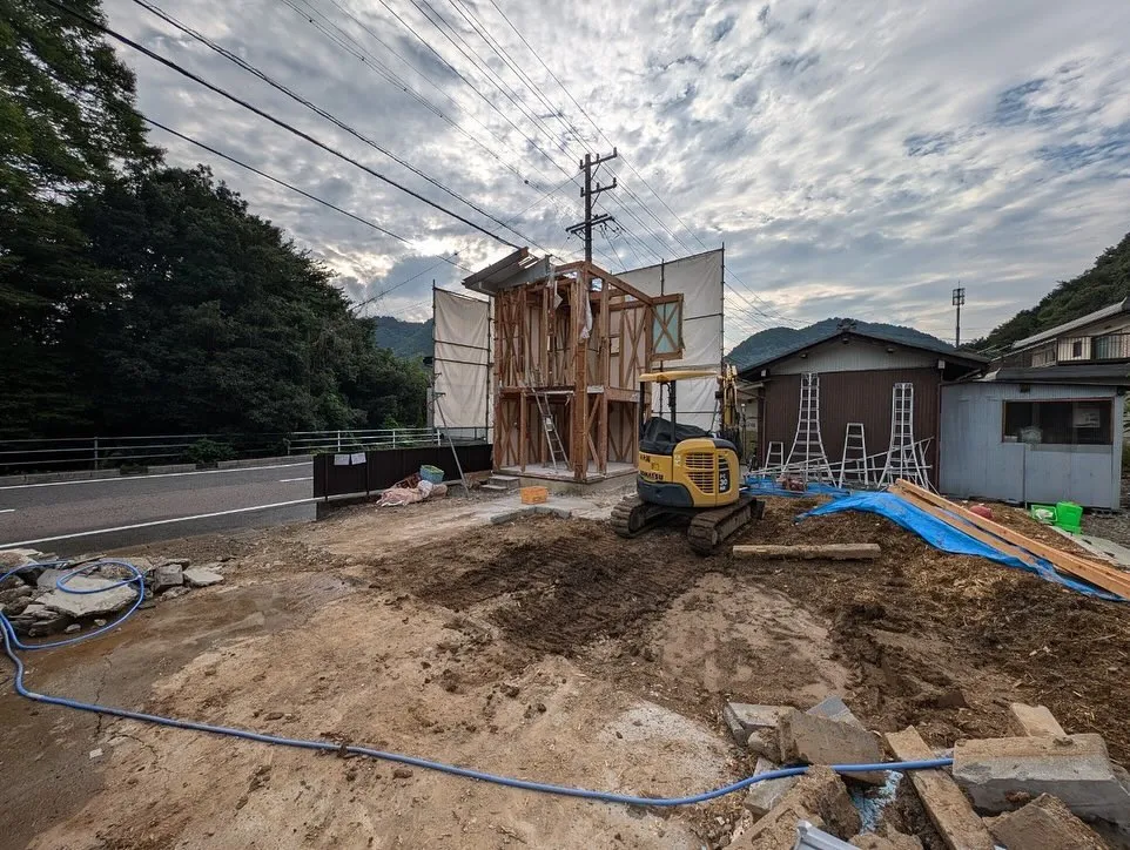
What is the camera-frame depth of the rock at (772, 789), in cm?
209.4
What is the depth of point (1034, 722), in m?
2.561
